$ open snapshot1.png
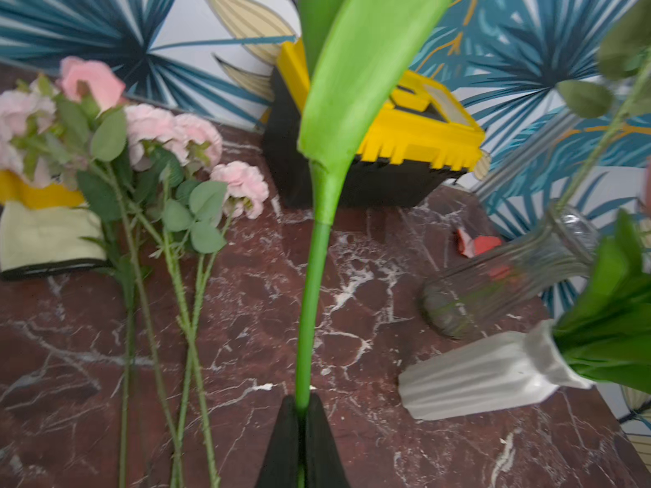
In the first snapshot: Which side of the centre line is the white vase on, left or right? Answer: right
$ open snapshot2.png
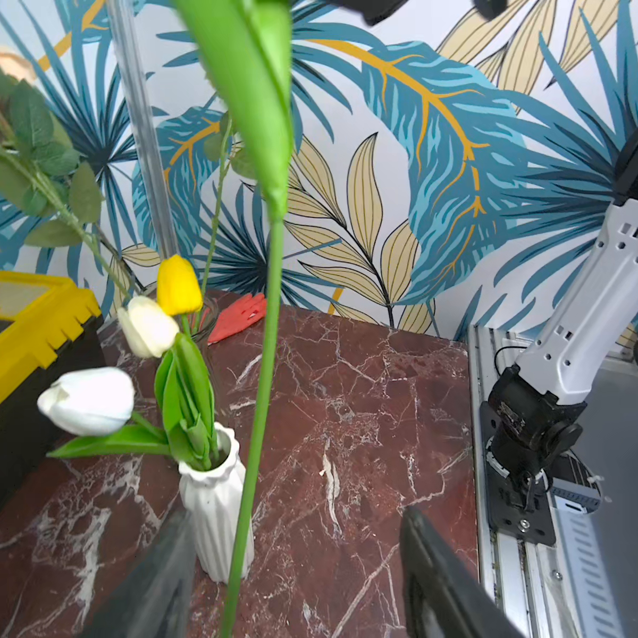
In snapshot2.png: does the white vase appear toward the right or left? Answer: left
